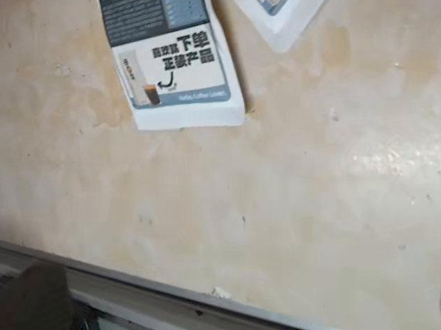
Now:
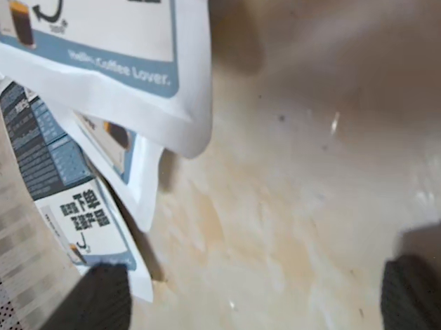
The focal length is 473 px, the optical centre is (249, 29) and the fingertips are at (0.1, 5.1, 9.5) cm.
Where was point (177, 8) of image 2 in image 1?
out of view
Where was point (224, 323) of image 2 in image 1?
[315, 134]
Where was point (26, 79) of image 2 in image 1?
out of view
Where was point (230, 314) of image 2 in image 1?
[326, 125]
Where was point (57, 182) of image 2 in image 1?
[159, 26]
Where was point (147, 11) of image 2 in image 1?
out of view
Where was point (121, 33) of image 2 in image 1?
out of view
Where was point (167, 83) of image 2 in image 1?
out of view
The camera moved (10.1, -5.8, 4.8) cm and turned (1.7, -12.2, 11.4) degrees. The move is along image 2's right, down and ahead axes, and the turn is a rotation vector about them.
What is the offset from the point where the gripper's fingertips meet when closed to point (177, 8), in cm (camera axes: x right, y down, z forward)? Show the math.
Match in image 1: out of view, so can't triangulate
Estimated depth ~ 10.7 cm
Right of the camera = (x - centre x) * depth / focal length = (177 - 249) * 10.7 / 473 = -1.6 cm
Down from the camera = (y - centre y) * depth / focal length = (8 - 29) * 10.7 / 473 = -0.5 cm
Offset = (right, down, depth) - fingertips = (-1.6, -0.5, 10.7) - (0.1, 5.1, 9.5) = (-1.7, -5.6, 1.2) cm
Between the fingers? no
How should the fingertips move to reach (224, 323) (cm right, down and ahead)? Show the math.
Match in image 1: (315, 134)
Lens distortion: small
With the camera's turn undone = (315, 134) rotated by (-1.7, 12.2, -11.4) degrees = (446, 129)
Shift in x = 446 - 224 = 222 px
Pixels from centre = 446 - 249 = 197 px
Depth = (focal length * move right - pixels from centre * move ahead) / shift = (473 * 10.1 - 197 * 4.8) / 222 = (4777.3 - 945.6) / 222 = 3831.7 / 222 = 17.3 cm
Right of the camera ~ -1.0 cm
Down from the camera ~ 10.1 cm
Offset = (right, down, depth) - fingertips = (-1.0, 10.1, 17.3) - (0.1, 5.1, 9.5) = (-1.1, 5.0, 7.8) cm
Between the fingers? no
